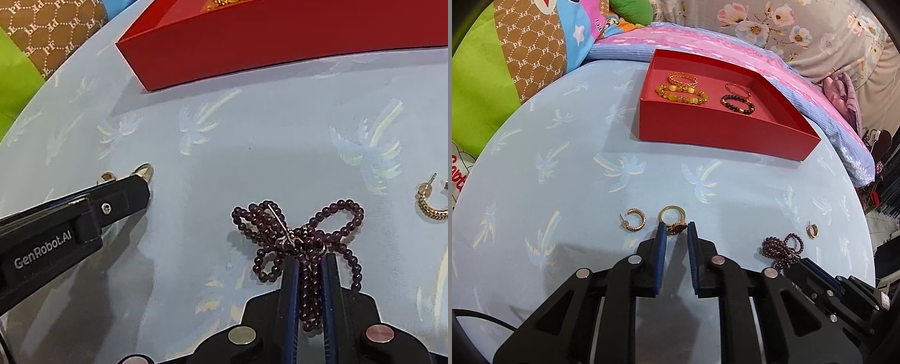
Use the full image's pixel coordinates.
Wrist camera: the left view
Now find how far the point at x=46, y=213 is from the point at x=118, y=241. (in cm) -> 8.3 centimetres
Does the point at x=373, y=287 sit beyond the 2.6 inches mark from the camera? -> yes
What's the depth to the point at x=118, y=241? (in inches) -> 7.3 inches
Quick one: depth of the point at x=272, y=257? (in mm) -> 139 millimetres
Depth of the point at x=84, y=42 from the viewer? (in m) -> 0.437 metres
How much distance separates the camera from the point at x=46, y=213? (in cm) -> 10.6 centimetres
